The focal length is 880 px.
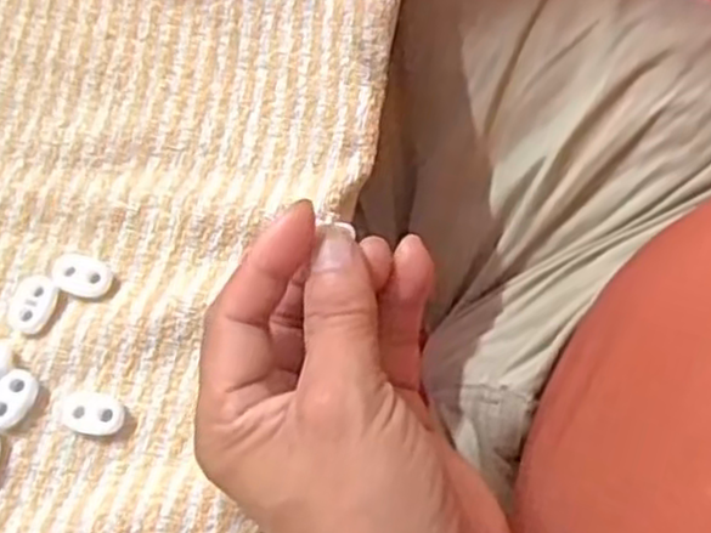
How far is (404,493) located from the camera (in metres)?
0.236

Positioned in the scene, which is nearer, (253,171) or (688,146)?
(253,171)

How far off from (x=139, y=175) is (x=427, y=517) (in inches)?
7.40

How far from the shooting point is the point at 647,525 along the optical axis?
0.913 ft

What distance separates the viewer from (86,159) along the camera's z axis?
35.5cm

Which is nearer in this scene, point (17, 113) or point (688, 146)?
point (17, 113)

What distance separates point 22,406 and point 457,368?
200 millimetres

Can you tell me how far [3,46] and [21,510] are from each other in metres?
0.191

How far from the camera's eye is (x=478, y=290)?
46.0cm

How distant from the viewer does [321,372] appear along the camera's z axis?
25.0 cm

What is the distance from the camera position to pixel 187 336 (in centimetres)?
33.2

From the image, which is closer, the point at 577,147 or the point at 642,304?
the point at 642,304

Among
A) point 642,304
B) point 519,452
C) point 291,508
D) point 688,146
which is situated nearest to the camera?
point 291,508

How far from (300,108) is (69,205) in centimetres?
10.1

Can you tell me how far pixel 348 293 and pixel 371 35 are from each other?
150 mm

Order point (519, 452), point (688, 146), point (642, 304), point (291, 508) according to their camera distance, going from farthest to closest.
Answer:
point (688, 146) → point (519, 452) → point (642, 304) → point (291, 508)

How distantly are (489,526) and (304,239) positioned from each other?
0.346ft

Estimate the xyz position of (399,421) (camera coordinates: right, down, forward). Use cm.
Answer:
(1.2, 4.3, 24.4)

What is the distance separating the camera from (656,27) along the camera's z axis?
42.4 centimetres

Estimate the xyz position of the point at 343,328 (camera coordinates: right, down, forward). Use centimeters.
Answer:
(-0.4, 1.8, 25.9)

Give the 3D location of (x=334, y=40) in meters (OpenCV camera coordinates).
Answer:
(-0.009, -0.093, 0.373)

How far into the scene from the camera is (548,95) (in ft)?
1.406

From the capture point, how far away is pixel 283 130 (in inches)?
14.27
